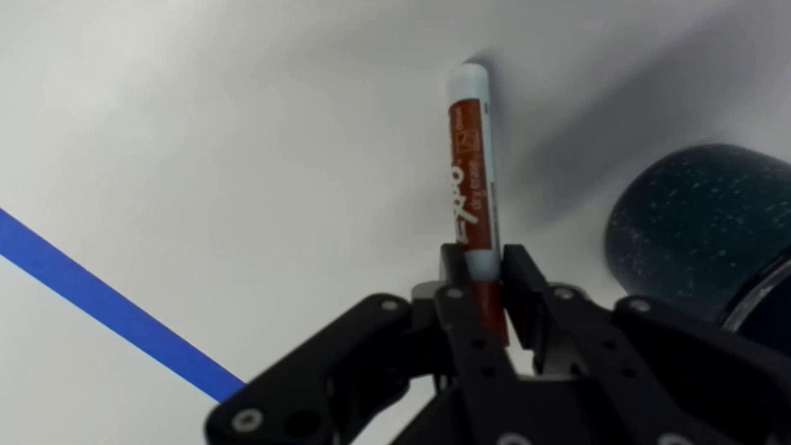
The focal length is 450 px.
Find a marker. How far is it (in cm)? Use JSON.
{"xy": [476, 233], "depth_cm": 16.7}
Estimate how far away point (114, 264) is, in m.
0.236
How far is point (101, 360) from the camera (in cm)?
26.4
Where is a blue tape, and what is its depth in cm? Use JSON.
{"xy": [37, 257], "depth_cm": 23.2}
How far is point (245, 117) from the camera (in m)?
0.207
